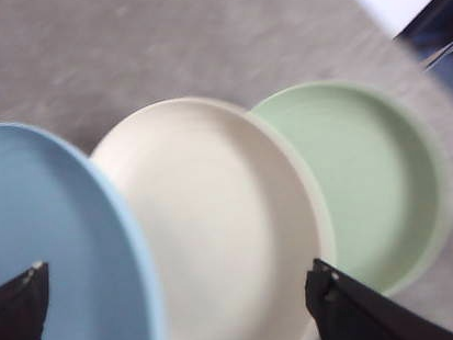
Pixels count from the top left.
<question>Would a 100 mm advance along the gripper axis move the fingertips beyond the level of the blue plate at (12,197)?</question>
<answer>No</answer>
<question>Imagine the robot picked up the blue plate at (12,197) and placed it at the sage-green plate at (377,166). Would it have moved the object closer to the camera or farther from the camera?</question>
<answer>Farther</answer>
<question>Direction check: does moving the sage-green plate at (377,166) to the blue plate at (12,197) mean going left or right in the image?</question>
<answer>Left</answer>
